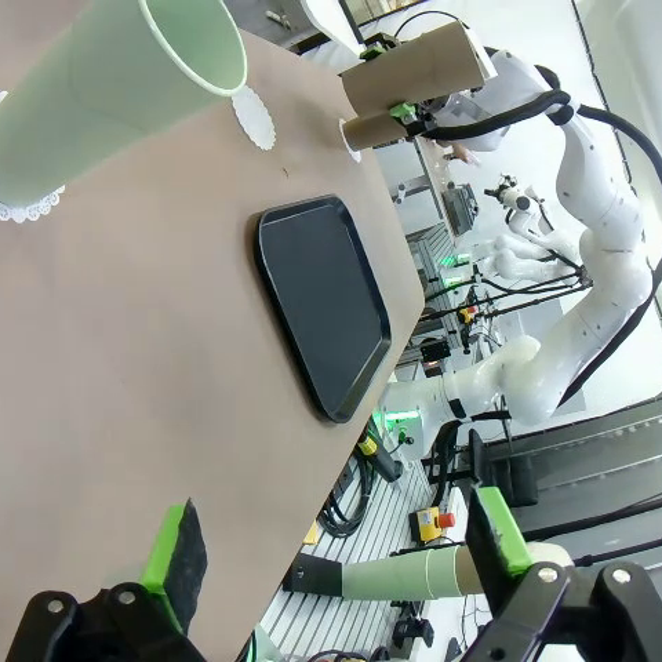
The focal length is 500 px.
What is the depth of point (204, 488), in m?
0.355
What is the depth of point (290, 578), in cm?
63.6
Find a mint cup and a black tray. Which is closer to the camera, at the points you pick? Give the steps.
Mint cup: at (135, 65), depth ≈ 17.2 cm
Black tray: at (313, 268), depth ≈ 69.6 cm
Comparison: 17.2 < 69.6
Closer to the camera: mint cup
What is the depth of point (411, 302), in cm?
121.6
